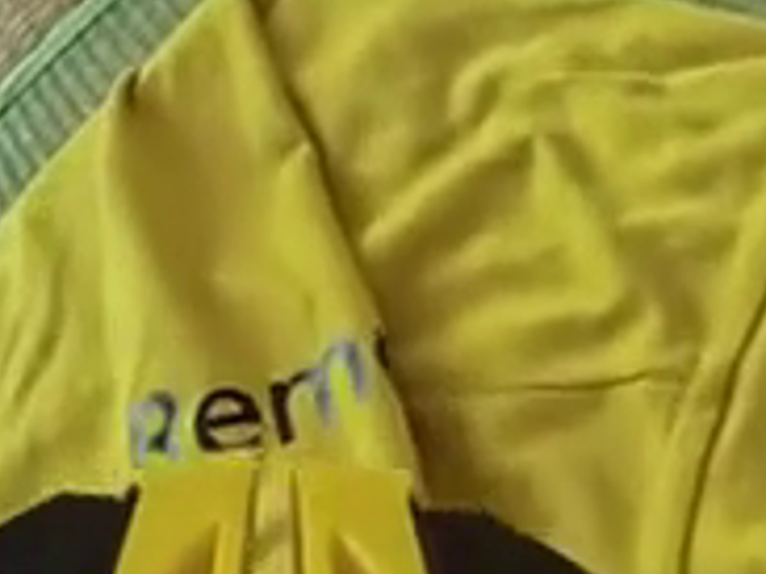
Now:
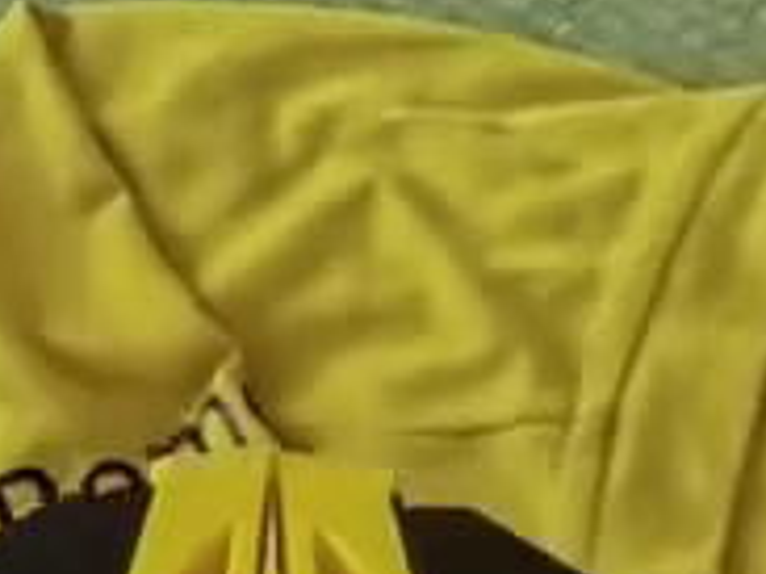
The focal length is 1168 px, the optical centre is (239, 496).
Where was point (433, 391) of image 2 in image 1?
[562, 345]
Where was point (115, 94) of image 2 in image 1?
[309, 55]
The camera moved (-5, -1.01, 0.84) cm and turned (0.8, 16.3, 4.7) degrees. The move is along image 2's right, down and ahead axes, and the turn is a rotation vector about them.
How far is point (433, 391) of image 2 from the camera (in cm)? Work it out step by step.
Same point in image 1: (562, 345)
Lens distortion: too large to triangulate
Depth by eye ≈ 26.4 cm
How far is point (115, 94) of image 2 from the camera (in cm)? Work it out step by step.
Same point in image 1: (309, 55)
Lens distortion: too large to triangulate
Depth by eye ≈ 32.1 cm
